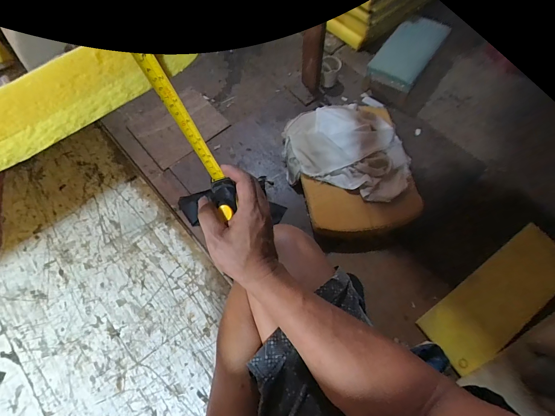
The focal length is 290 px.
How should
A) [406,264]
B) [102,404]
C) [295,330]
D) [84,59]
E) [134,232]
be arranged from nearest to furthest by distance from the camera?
[84,59]
[295,330]
[102,404]
[134,232]
[406,264]

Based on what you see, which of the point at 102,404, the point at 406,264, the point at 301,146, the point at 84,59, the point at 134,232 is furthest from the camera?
the point at 301,146

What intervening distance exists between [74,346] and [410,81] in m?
1.681

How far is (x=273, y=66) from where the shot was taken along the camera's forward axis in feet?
5.754

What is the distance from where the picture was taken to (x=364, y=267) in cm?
125.6

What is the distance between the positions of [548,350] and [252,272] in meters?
1.331

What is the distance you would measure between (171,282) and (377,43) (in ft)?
6.109

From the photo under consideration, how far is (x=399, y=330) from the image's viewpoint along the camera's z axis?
1.219 metres

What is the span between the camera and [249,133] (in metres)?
1.578

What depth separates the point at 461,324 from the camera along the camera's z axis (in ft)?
4.003

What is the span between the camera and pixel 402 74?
152.6 centimetres

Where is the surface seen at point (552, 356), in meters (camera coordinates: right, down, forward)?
(1.008, 0.545, 1.075)

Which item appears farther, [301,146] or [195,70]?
[195,70]

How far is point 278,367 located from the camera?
34.8 cm

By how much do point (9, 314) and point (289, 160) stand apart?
112.4cm

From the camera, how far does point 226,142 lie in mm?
1565

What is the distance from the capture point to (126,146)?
1.566 m

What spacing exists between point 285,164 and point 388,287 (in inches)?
29.11

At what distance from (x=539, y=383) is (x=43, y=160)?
1.830m

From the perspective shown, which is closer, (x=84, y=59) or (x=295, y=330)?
(x=84, y=59)

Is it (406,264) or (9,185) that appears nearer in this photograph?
(9,185)

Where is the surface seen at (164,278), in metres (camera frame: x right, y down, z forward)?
(-0.219, 0.136, 0.566)

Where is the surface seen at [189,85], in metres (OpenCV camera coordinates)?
(-0.505, -0.707, 1.692)
